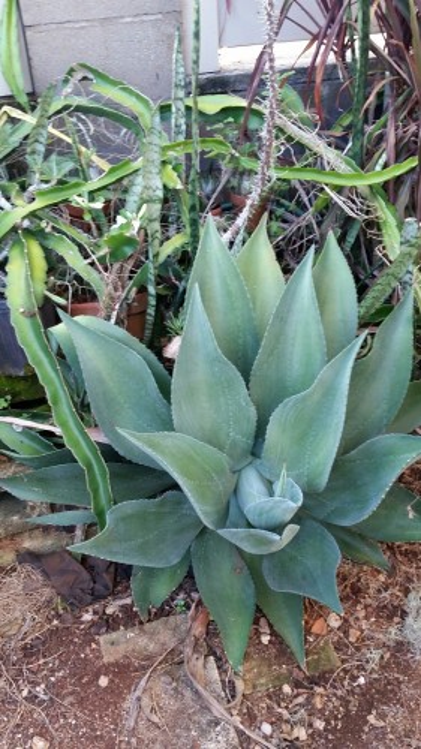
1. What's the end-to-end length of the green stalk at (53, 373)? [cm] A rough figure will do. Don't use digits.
Sixty-five centimetres.
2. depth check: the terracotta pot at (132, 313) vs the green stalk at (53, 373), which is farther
The terracotta pot.
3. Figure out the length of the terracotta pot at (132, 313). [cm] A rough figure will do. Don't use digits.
Nineteen centimetres.
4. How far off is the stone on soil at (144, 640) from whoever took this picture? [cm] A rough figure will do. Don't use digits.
Two hundred fifty-nine centimetres.
